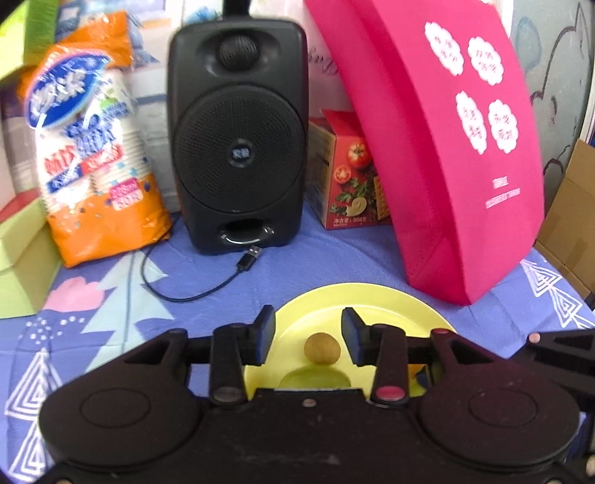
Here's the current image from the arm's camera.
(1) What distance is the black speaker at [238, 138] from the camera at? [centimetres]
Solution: 21.8 cm or so.
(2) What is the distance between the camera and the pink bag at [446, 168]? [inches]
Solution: Roughly 8.0 in from the viewpoint.
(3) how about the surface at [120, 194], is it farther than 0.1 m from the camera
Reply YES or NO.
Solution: YES.
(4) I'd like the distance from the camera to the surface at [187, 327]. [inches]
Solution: The surface at [187, 327] sits about 8.4 in away.
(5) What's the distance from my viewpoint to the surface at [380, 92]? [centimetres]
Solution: 22.4 cm, roughly.
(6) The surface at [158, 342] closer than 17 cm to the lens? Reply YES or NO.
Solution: YES.
